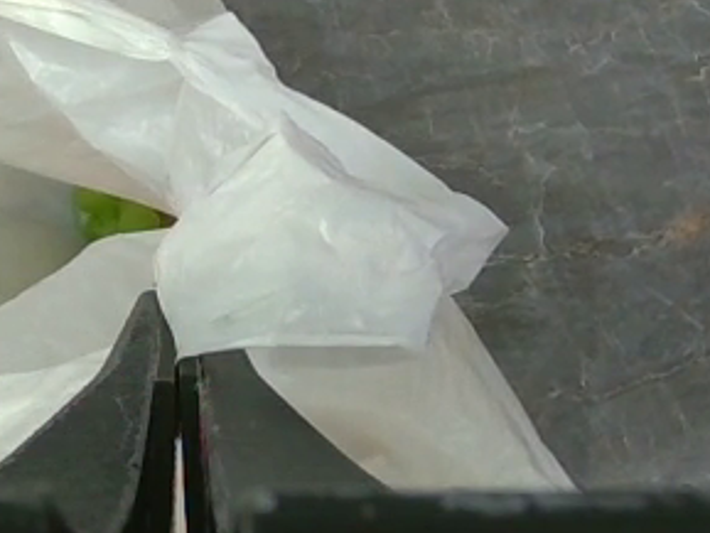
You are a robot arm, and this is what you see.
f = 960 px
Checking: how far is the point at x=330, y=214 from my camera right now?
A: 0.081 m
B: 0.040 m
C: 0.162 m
C
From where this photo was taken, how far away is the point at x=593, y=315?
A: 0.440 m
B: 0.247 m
A
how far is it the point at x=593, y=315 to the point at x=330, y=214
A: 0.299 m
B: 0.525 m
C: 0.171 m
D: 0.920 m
A
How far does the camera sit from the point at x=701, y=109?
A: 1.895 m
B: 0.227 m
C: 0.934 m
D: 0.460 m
D
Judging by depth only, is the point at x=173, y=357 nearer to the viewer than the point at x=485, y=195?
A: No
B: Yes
B
